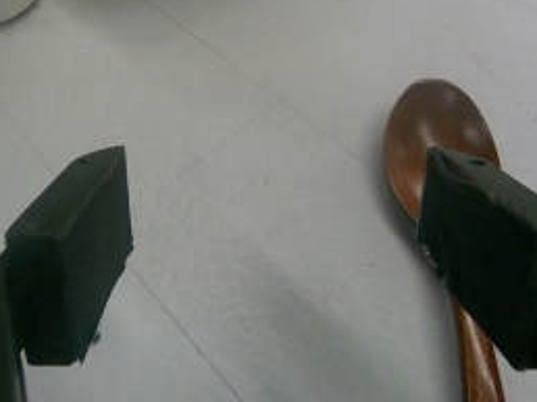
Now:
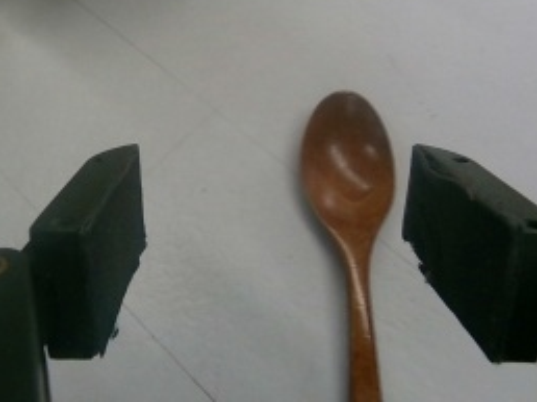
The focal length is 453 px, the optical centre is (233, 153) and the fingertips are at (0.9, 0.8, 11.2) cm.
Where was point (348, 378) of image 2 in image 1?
out of view
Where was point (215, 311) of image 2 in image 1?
[278, 324]
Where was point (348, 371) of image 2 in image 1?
out of view
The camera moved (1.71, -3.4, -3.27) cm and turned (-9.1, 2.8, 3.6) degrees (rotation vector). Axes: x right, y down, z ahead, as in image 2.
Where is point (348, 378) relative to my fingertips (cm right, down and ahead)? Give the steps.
Same point in image 1: out of view, so can't triangulate
Depth by eye ≈ 17.1 cm
Right of the camera = (x − centre x) × depth / focal length = (348 − 233) × 17.1 / 453 = 4.3 cm
Down from the camera = (y − centre y) × depth / focal length = (378 − 153) × 17.1 / 453 = 8.5 cm
From the fingertips = (right, down, depth) − fingertips = (4.3, 8.5, 17.1) − (0.9, 0.8, 11.2) = (3.4, 7.7, 5.9) cm
Would the fingertips close on that exact spot? no
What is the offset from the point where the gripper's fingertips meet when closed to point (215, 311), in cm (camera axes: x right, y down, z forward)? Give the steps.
Same point in image 1: (278, 324)
Lens distortion: small
With the camera's turn undone = (278, 324) rotated by (9.1, -2.8, -3.6) degrees = (262, 243)
Shift in y = 243 − 311 = -68 px
Pixels from centre = 243 − 153 = 90 px
Depth = (focal length × move down − pixels from centre × move ahead) / shift = (453 × (-3.4) − 90 × (-3.27)) / (-68) = (-1540.2 − (-294.3)) / (-68) = -1245.9 / (-68) = 18.3 cm
Right of the camera = (x − centre x) × depth / focal length = (215 − 233) × 18.3 / 453 = -0.7 cm
Down from the camera = (y − centre y) × depth / focal length = (311 − 153) × 18.3 / 453 = 6.4 cm
From the fingertips = (right, down, depth) − fingertips = (-0.7, 6.4, 18.3) − (0.9, 0.8, 11.2) = (-1.6, 5.6, 7.1) cm
Would the fingertips close on that exact spot? no
